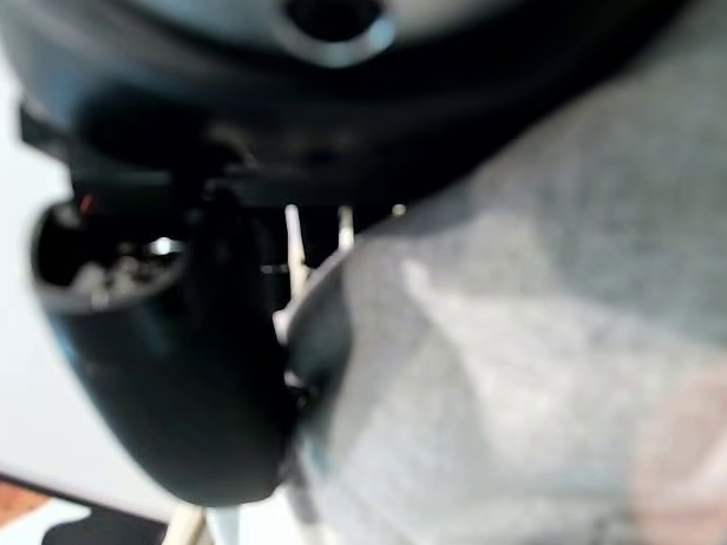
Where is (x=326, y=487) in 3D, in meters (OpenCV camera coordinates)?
(-0.007, 0.043, 0.071)

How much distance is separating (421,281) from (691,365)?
0.136ft

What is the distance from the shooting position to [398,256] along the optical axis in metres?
0.06

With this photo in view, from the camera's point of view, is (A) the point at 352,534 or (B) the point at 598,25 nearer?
(B) the point at 598,25

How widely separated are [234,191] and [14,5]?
0.112ft

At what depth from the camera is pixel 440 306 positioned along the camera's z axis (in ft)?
0.20

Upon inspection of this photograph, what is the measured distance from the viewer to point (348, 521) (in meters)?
0.07

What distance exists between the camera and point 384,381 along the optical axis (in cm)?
6.4

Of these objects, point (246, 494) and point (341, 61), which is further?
point (246, 494)

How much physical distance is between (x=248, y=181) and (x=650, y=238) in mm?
64

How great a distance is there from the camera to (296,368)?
0.246ft

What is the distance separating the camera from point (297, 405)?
76 millimetres

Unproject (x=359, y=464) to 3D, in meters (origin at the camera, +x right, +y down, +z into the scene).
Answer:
(-0.001, 0.036, 0.066)

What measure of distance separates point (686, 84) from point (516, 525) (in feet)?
0.24

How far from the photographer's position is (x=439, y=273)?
61 mm

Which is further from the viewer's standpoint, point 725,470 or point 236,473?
point 236,473

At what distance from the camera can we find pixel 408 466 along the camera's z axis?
64 millimetres

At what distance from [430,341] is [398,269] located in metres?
0.01

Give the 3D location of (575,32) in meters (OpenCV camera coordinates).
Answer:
(0.027, -0.031, 0.047)

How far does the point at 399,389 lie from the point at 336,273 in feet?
0.08

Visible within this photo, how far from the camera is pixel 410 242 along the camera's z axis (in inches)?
2.50
